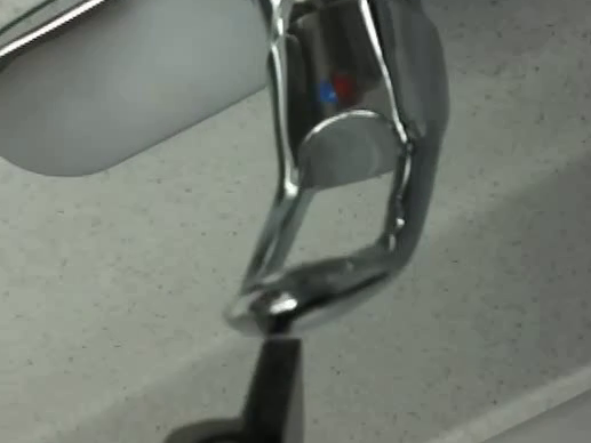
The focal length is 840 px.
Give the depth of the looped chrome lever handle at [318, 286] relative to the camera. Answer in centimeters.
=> About 13.0 centimeters.
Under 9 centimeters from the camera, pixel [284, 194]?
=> No.
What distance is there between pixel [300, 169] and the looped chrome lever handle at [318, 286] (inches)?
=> About 2.7 inches.
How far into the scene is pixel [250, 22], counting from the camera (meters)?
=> About 0.284 meters.
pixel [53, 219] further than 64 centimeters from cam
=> No.
